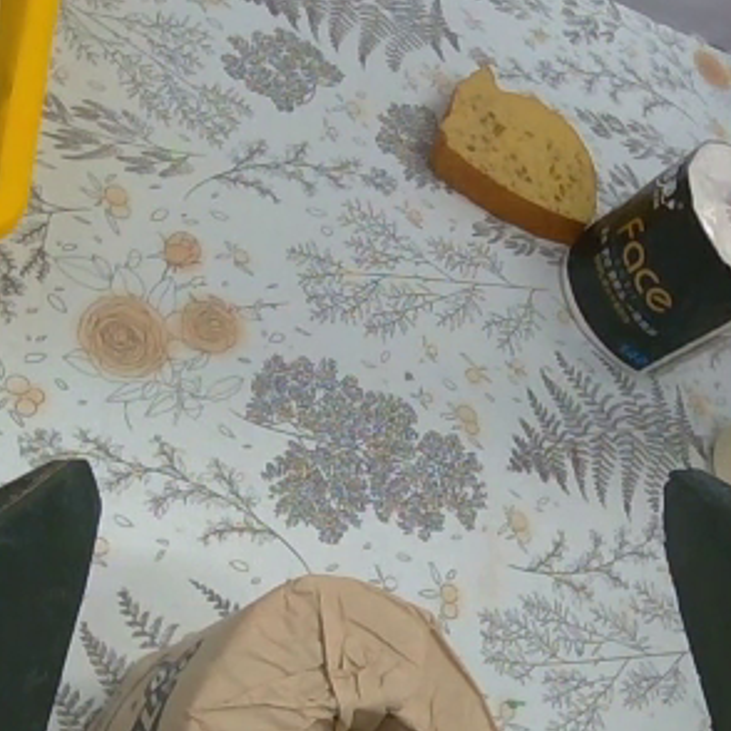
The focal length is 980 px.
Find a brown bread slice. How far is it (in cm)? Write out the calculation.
Position in the image: (508, 150)
Edges: (450, 113), (592, 208)
Size in pixels = sqrt((592 - 450)^2 + (208 - 113)^2) = 171 px
Actual size ≈ 10.5 cm
Distance = focal length * actual size / size in pixels = 980 * 10.5 / 171 = 60.2 cm
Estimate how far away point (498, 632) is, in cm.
45.7
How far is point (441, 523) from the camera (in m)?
0.465
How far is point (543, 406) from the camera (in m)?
0.533
